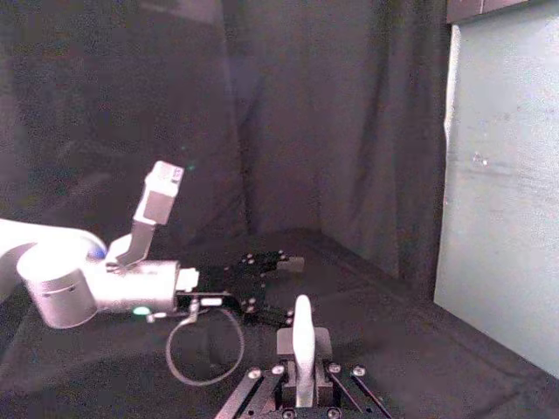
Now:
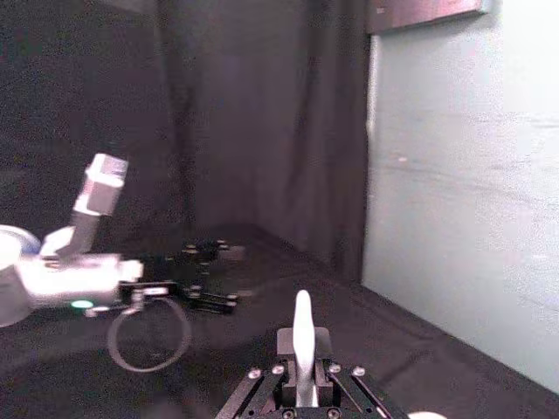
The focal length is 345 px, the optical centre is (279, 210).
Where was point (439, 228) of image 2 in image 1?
[532, 242]
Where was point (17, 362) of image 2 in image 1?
[85, 359]
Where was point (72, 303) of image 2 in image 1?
[133, 309]
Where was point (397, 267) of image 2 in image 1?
[477, 284]
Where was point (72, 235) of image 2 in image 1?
[130, 242]
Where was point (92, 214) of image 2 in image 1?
[148, 222]
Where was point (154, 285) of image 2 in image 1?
[209, 295]
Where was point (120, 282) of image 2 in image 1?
[176, 291]
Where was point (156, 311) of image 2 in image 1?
[215, 321]
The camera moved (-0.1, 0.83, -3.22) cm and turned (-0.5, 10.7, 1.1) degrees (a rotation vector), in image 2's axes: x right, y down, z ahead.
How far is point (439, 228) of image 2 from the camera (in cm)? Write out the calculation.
Match in image 1: (532, 242)
Lens distortion: small
With the camera's turn undone = (532, 242) rotated by (0.5, -10.7, -1.1) degrees = (444, 232)
Shift in x = 444 − 439 = 5 px, too small to triangulate
Estimated depth ≈ 80.3 cm
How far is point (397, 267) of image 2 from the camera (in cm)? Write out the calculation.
Match in image 1: (477, 284)
Lens distortion: small
With the camera's turn undone = (477, 284) rotated by (0.5, -10.7, -1.1) degrees = (400, 272)
Shift in y = 272 − 267 = 5 px, too small to triangulate
Estimated depth ≈ 92.4 cm
